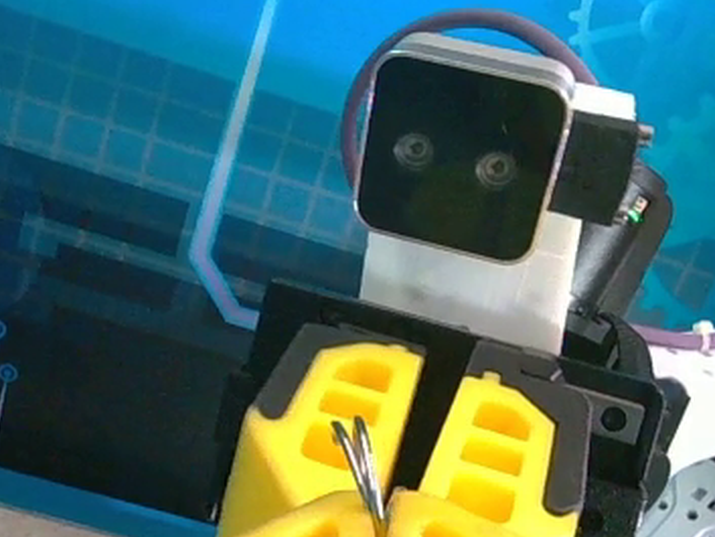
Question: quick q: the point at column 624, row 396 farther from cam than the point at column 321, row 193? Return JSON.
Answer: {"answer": false}

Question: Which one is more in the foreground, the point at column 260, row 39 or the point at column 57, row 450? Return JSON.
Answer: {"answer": "point at column 260, row 39"}

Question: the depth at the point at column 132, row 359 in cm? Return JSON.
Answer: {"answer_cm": 72}

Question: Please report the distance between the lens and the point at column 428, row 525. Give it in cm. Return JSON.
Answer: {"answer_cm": 8}

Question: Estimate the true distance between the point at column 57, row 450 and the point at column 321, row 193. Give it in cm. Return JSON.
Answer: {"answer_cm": 35}

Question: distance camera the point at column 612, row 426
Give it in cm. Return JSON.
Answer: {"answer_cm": 18}

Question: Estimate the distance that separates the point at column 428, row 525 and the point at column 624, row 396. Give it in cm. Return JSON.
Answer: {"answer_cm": 12}

